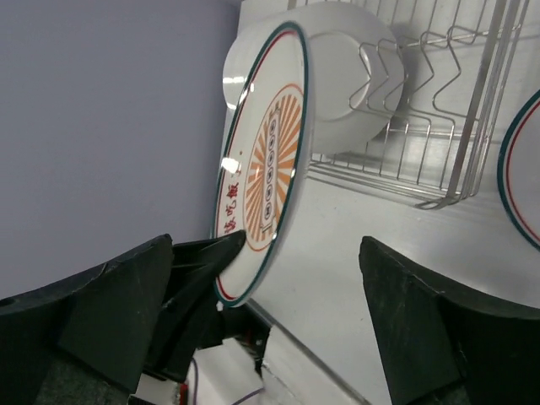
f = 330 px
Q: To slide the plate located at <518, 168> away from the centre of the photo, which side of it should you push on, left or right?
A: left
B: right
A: A
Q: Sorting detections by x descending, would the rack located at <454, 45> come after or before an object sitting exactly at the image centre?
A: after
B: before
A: B
